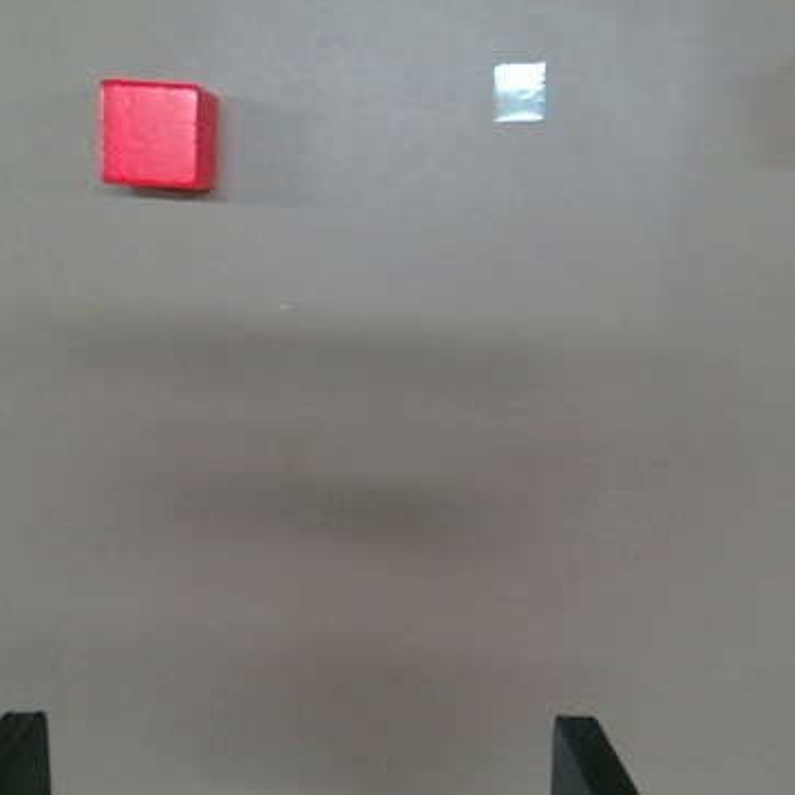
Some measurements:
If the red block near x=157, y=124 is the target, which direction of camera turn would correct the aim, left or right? left
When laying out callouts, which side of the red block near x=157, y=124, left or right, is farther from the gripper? left
